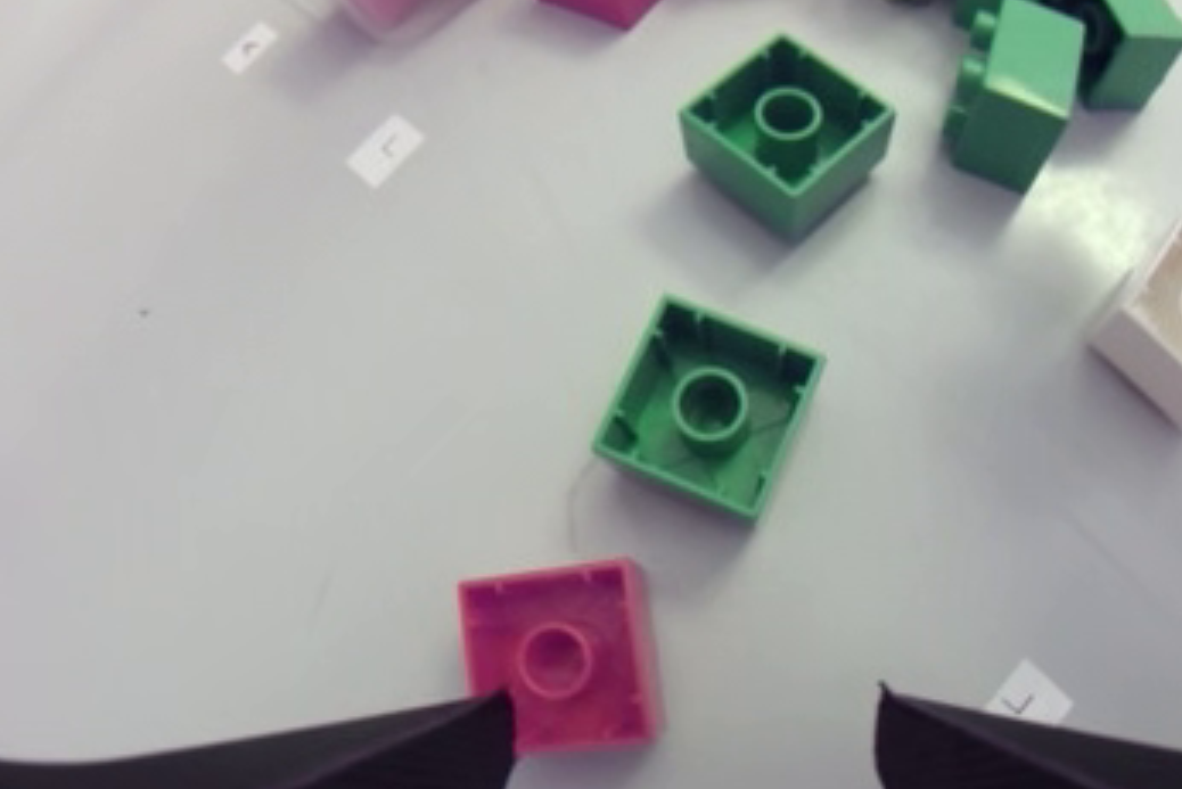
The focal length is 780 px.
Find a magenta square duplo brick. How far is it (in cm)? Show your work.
Pixel: (555, 623)
Endpoints: (547, 572), (572, 744)
Size in the image = √((572 - 547)² + (744 - 572)²) = 174 px
Actual size ≈ 3.1 cm
Depth = focal length · actual size / size in the image = 780 · 3.1 / 174 = 13.9 cm
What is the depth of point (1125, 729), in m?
0.140
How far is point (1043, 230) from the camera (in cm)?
15.5
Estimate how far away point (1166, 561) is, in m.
0.143
